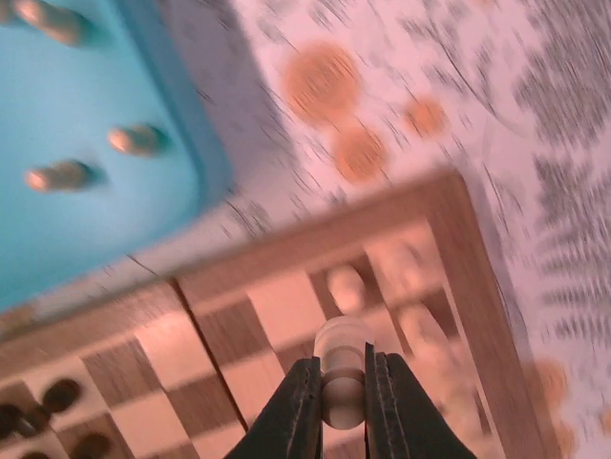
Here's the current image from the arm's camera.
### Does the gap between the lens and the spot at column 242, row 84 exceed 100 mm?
Yes.

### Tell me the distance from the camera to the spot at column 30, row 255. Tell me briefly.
The depth is 222 mm.

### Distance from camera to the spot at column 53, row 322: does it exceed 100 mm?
Yes.

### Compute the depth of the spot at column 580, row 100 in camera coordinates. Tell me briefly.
Its depth is about 203 mm.

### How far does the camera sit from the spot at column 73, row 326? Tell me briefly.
Roughly 203 mm from the viewpoint.

